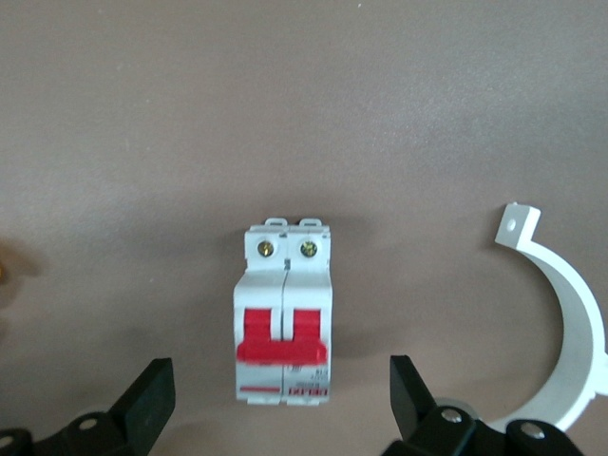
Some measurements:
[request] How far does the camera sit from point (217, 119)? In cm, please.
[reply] about 18.6 centimetres
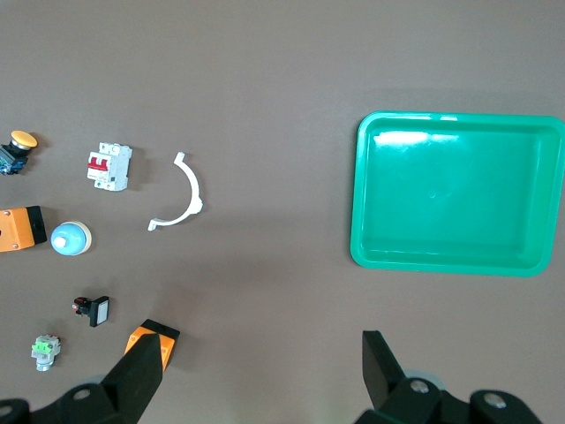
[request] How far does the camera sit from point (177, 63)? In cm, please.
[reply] about 58.7 centimetres
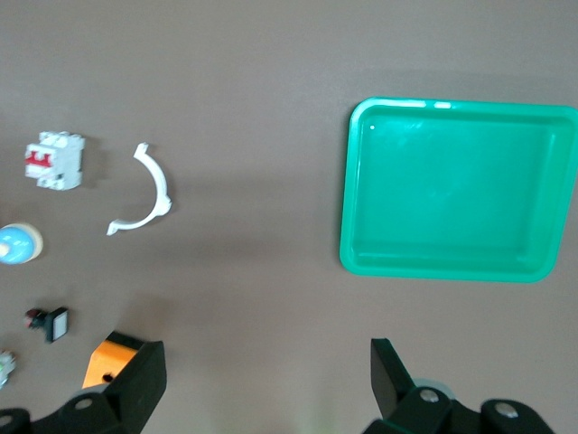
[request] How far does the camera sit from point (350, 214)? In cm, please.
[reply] about 52.7 centimetres
